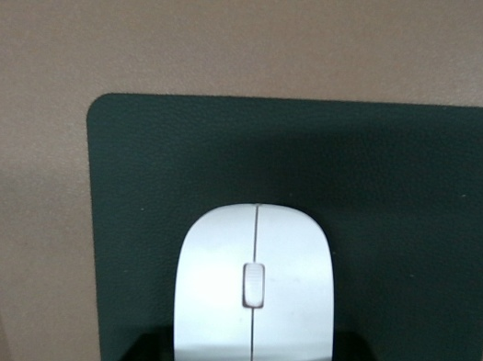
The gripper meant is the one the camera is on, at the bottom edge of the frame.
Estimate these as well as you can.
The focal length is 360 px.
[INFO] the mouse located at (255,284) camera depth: 5.0 in
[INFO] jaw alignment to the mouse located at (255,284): 0.1 in right, 1.7 in up
